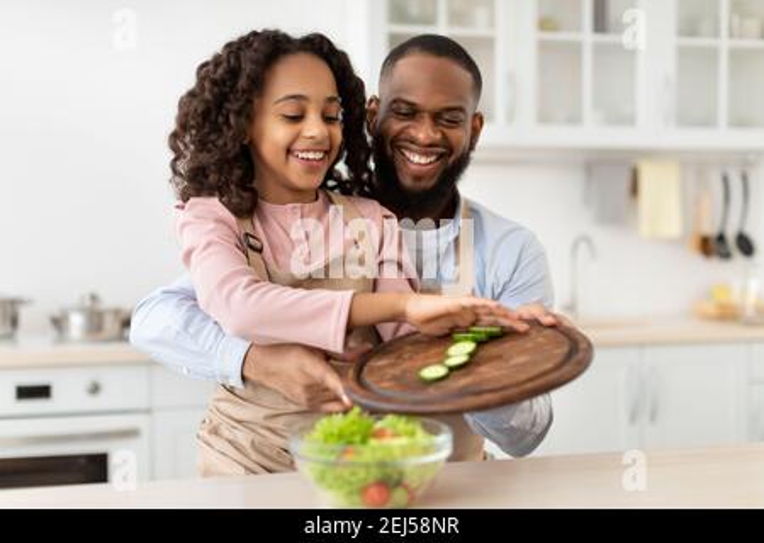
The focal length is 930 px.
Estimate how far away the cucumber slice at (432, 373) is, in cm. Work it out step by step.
Edge pixels: (419, 377), (449, 367)
Actual span: about 3.6 cm
Span in pixels = sqrt((449 - 419)^2 + (377 - 367)^2) = 32 px
Distance = focal length * actual span / span in pixels = 930 * 3.6 / 32 = 104.6 cm
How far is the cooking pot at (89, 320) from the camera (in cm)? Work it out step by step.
Edge pixels: (49, 317), (130, 317)
Actual span: about 24.9 cm
Span in pixels = 130 - 49 = 81 px
Distance = focal length * actual span / span in pixels = 930 * 24.9 / 81 = 285.9 cm
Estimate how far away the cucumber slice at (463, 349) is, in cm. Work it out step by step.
Edge pixels: (447, 349), (477, 346)
Actual span: about 3.7 cm
Span in pixels = sqrt((477 - 447)^2 + (349 - 346)^2) = 30 px
Distance = focal length * actual span / span in pixels = 930 * 3.7 / 30 = 114.7 cm
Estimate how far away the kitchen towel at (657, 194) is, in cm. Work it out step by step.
Edge pixels: (659, 159), (660, 239)
Actual span: about 30.5 cm
Span in pixels = sqrt((660 - 659)^2 + (239 - 159)^2) = 80 px
Distance = focal length * actual span / span in pixels = 930 * 30.5 / 80 = 354.6 cm
